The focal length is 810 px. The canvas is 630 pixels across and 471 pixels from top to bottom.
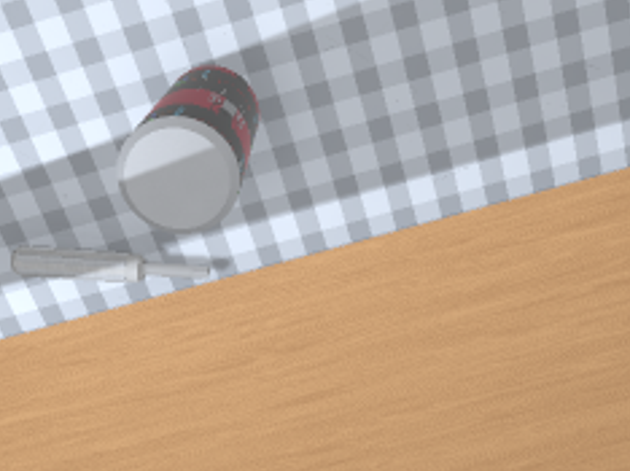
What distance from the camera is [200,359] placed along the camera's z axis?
1.484m

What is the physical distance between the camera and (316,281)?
4.679 feet

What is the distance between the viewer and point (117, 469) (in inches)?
61.92

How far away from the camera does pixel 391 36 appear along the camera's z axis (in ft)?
1.514

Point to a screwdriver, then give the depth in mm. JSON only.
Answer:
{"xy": [95, 265], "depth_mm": 494}

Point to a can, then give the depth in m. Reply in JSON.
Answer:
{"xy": [189, 152], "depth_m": 0.348}

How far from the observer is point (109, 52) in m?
0.466

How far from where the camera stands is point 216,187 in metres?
0.353
